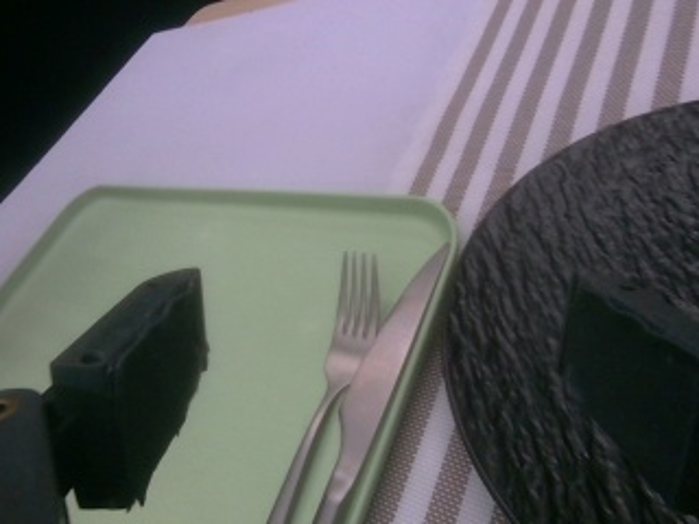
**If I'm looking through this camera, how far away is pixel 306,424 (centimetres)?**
About 21.7 cm from the camera.

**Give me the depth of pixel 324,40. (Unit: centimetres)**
Estimated at 43.8 cm.

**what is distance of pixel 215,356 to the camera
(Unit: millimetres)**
Looks like 262 mm.

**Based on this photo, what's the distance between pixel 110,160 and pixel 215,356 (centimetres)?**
Straight line: 31.5 cm.

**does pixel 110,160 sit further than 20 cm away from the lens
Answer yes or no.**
yes

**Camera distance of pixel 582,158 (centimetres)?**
That's 21.7 cm.

